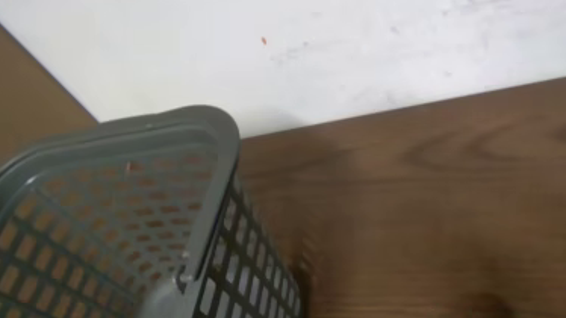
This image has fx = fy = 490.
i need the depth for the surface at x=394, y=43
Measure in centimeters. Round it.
65 cm
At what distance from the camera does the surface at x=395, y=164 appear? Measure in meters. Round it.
0.67 m
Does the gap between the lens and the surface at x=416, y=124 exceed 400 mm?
Yes
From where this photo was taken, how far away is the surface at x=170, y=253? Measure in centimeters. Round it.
62 cm
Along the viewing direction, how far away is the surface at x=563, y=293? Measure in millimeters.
473 mm
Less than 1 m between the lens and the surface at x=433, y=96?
Yes
